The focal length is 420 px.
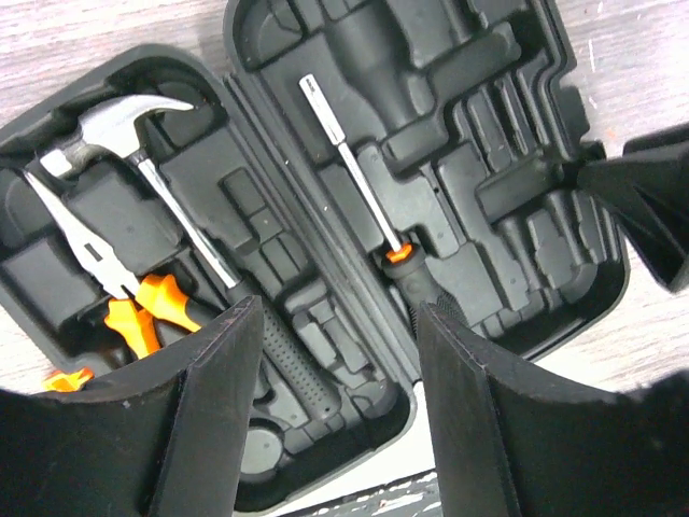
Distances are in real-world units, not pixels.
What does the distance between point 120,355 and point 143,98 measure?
13.0cm

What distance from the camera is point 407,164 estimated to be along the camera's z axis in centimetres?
22.9

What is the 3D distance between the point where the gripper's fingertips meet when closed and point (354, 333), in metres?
0.098

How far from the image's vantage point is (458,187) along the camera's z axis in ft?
0.748

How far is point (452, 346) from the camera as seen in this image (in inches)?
3.94

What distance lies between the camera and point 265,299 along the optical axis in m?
0.234

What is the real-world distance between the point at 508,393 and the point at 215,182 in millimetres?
174

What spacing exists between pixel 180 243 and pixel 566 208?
0.698 ft

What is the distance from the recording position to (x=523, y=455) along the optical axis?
0.201 ft

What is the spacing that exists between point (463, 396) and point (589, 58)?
244mm

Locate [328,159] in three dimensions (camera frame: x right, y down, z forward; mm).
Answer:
(-8, -51, 215)

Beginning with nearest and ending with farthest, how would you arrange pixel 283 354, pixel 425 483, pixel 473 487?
pixel 473 487 → pixel 283 354 → pixel 425 483

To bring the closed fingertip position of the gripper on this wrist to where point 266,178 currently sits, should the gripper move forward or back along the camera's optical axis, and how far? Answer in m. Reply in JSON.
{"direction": "forward", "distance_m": 0.053}

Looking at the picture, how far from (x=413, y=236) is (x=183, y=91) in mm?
140

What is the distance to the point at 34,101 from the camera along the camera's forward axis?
0.203m

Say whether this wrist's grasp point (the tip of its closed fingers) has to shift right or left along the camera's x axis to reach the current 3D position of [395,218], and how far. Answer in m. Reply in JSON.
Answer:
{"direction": "right", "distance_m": 0.029}

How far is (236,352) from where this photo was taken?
110 millimetres

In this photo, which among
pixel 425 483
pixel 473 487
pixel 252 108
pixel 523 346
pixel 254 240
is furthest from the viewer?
pixel 425 483

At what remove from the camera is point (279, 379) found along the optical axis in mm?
250

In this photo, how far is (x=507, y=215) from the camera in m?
0.246

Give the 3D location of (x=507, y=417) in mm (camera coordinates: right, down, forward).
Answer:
(26, 25, 67)

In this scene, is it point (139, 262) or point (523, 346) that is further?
point (523, 346)

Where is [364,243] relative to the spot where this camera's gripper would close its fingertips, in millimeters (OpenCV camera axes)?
(13, -26, 82)

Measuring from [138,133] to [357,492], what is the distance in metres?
0.283

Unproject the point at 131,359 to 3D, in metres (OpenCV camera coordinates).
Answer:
(-0.115, 0.053, 0.226)

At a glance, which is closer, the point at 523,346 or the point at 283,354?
the point at 283,354

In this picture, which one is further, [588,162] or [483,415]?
[588,162]
